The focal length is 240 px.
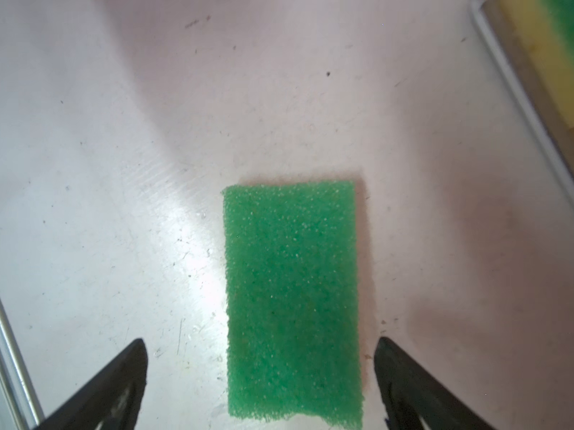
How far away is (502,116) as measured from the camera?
0.465ft

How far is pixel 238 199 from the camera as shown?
144mm

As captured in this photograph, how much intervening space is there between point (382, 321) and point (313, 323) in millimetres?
39

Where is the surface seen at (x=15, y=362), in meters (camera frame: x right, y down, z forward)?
(-0.198, 0.101, 0.154)

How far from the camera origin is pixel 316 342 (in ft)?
0.461

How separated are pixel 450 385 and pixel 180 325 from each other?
0.157 meters

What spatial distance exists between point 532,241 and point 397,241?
0.213 feet

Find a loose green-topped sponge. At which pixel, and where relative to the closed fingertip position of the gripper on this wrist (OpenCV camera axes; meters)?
(293, 297), offset (0.014, -0.006, 0.046)

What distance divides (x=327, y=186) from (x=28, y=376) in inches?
9.62

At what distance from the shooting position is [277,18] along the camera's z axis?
0.147 m

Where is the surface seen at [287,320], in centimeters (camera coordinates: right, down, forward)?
(-0.1, 5.7, 14.0)

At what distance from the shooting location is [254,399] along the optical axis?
14.2 cm

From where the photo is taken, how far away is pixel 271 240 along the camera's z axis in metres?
0.142

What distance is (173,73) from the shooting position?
15.0 cm

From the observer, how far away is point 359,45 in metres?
0.145
